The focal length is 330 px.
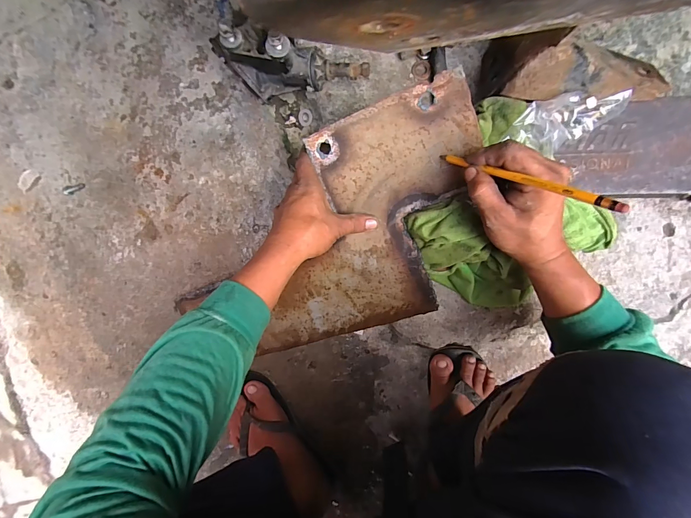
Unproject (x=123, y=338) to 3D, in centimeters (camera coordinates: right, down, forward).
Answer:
(-38.7, 13.9, 58.0)

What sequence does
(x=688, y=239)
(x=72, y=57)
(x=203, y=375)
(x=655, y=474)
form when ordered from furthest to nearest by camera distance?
(x=72, y=57) → (x=688, y=239) → (x=203, y=375) → (x=655, y=474)

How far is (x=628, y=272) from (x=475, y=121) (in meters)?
0.301

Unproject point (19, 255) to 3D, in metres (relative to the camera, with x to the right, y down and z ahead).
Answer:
(-0.572, -0.007, 0.585)

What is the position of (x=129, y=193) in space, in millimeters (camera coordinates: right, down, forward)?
(-358, -108, 551)

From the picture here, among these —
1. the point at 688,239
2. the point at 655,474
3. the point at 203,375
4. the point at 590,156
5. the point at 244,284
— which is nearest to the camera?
the point at 655,474

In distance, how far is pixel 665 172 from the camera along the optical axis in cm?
38.4

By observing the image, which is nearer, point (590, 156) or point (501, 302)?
point (590, 156)

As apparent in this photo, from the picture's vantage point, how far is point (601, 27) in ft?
1.386

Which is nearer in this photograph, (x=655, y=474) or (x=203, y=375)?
(x=655, y=474)

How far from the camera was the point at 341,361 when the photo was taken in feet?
1.778

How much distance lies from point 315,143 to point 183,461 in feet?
1.132

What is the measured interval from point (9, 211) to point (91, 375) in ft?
1.044

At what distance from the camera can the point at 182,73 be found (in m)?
0.517

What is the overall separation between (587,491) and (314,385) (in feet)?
1.449

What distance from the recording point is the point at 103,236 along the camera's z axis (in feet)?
1.859

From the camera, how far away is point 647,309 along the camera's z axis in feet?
1.501

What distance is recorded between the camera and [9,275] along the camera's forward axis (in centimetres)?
59.3

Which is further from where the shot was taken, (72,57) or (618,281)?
(72,57)

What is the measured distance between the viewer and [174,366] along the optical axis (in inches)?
10.59

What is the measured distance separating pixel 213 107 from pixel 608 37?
54.8cm

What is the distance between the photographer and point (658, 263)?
437 mm

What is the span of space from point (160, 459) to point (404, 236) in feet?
1.053
